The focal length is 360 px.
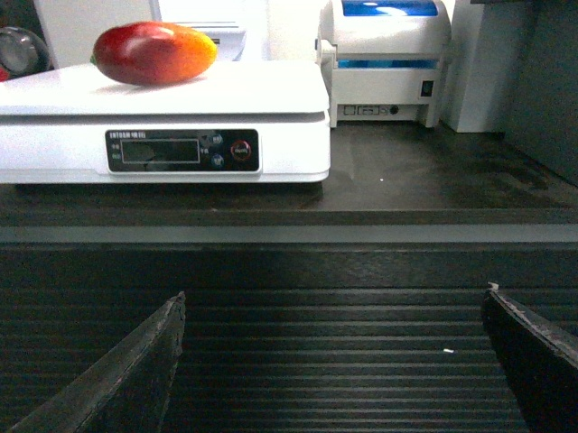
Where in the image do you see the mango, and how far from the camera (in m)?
[154,53], 0.336 m

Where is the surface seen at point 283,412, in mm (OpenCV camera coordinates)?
(-15, 226, 435)

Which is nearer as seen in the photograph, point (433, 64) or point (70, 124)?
point (70, 124)

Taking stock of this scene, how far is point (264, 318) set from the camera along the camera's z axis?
373 millimetres

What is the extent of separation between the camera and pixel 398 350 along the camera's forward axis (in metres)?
0.40

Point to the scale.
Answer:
(272, 100)

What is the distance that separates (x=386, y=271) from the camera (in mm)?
348

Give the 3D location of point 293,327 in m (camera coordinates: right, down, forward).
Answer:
(-0.003, 0.107, 0.379)

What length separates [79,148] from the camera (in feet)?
1.04

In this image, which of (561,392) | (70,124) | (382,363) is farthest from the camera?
(382,363)

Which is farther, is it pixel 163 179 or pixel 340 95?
pixel 340 95

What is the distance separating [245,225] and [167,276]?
0.306ft

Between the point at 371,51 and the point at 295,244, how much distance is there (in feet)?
1.03

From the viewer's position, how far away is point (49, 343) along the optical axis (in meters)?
0.39

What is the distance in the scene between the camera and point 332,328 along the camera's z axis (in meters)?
0.38

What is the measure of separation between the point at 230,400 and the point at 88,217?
0.852 ft

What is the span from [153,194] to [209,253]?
0.277ft

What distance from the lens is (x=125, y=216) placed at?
32.7 cm

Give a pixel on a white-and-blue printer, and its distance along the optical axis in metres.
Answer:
(384, 63), 0.506 metres

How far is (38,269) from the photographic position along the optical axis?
34.4 cm
